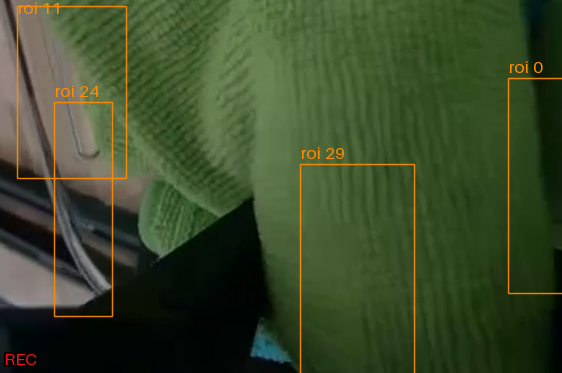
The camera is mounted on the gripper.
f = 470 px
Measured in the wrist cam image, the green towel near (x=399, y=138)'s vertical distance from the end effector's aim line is 31 mm up.
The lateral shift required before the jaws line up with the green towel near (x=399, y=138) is 3 mm to the right.
